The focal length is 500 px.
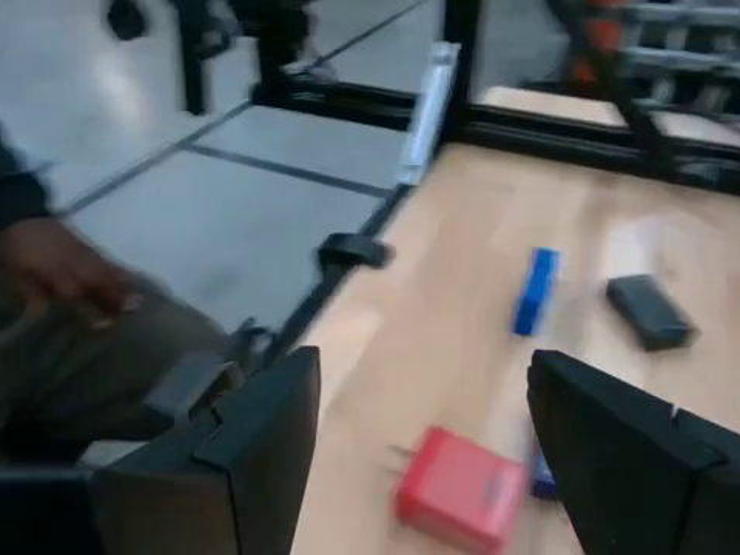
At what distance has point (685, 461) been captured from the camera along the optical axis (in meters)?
0.06

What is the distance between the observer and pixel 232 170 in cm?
222.0

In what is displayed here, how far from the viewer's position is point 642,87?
75.68 inches

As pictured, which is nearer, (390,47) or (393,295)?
(393,295)

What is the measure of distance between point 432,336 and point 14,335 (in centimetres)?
49.4

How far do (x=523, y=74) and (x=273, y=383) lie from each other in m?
2.83

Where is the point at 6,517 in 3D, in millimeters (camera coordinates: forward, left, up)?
(36, 26, -17)

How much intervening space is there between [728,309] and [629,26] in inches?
76.93

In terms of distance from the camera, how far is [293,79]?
0.64 meters

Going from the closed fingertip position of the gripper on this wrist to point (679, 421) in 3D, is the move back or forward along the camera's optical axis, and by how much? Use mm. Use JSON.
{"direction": "back", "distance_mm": 41}

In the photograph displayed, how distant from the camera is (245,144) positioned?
239.6 cm

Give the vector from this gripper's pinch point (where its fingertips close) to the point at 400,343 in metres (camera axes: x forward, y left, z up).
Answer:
(0.242, -0.010, -0.027)

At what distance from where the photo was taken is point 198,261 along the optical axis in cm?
173.8

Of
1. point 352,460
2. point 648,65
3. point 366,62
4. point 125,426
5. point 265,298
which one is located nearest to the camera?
point 352,460

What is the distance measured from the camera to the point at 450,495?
24.2 centimetres

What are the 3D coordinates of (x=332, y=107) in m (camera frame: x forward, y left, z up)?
(0.632, 0.047, 0.215)

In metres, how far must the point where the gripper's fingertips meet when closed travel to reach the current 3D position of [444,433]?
0.17

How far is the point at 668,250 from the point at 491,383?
21.9 cm

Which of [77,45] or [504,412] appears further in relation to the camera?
[77,45]

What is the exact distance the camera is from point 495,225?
453 mm

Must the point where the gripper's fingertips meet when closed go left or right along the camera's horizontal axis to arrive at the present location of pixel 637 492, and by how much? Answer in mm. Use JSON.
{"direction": "right", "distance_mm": 25}

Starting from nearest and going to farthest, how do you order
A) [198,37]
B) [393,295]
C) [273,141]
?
[393,295]
[198,37]
[273,141]

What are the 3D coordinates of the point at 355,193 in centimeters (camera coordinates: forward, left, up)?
(204.6, 5.9, 34.3)

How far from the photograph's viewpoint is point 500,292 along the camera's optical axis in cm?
38.8

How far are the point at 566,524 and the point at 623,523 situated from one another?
21.7cm

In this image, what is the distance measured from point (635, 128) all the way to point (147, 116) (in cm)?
268.3

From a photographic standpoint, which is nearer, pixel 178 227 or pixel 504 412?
pixel 504 412
